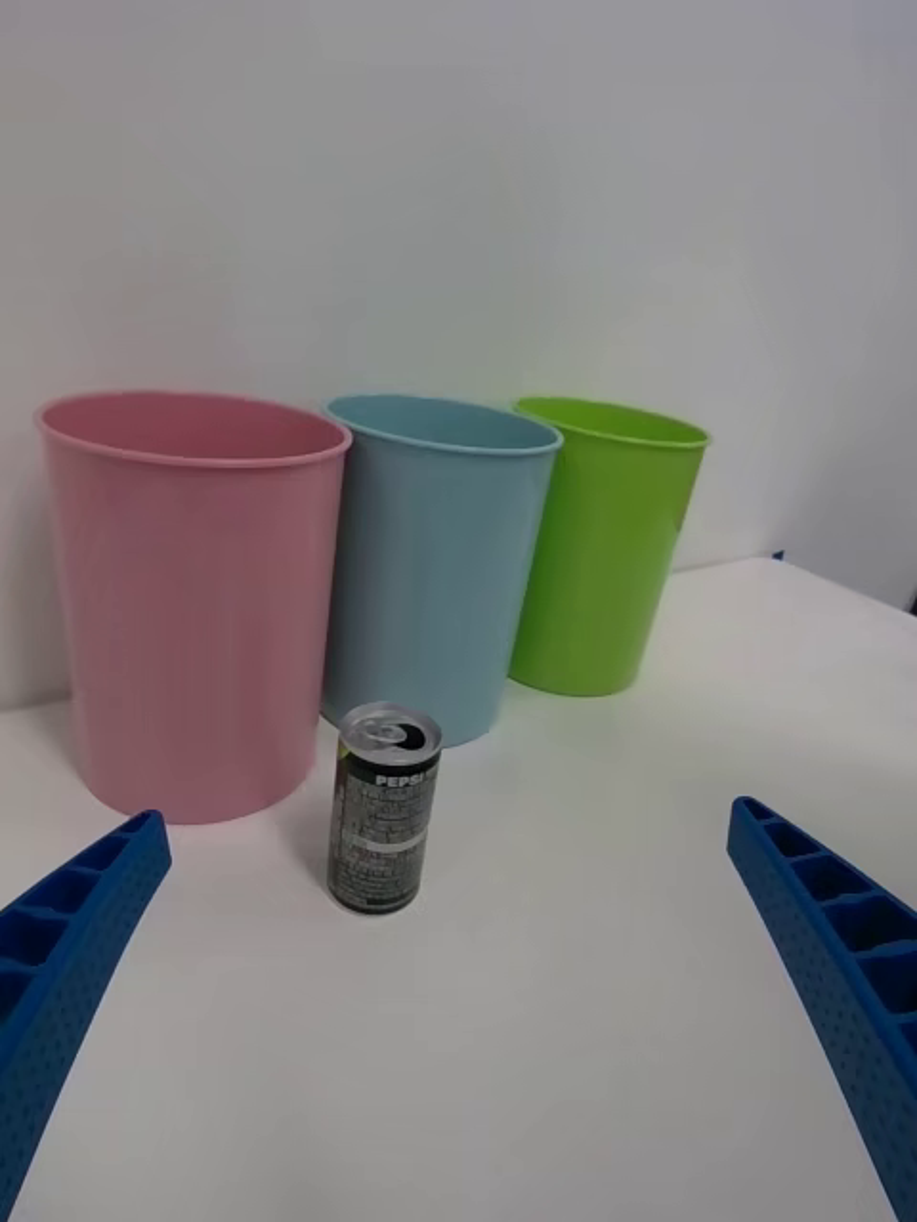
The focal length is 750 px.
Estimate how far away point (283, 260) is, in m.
0.497
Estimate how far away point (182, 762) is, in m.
0.425
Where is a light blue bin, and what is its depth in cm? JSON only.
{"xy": [430, 560], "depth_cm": 47.7}
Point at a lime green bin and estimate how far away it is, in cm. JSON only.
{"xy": [600, 541], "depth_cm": 58.3}
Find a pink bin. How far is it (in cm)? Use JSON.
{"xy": [188, 598], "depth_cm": 38.2}
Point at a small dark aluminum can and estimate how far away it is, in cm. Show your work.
Pixel: (384, 810)
Opposite edges: (373, 913), (393, 708)
Size in pixels = sqrt((393 - 373)^2 + (913 - 708)^2) = 206 px
Physical size: about 10.9 cm
Depth = focal length * physical size / size in pixels = 750 * 10.9 / 206 = 39.7 cm
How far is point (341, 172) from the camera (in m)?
0.492
